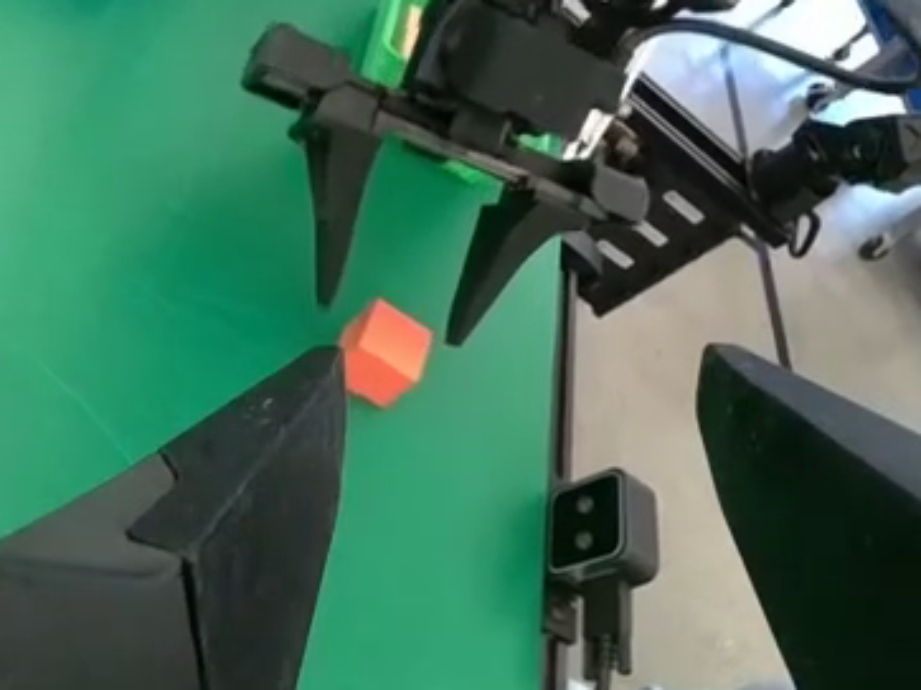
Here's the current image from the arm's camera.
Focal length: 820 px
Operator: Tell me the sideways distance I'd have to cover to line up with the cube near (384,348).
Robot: left: 3.7 centimetres
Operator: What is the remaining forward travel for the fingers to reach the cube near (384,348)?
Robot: 22.1 centimetres
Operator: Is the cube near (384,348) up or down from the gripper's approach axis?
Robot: down
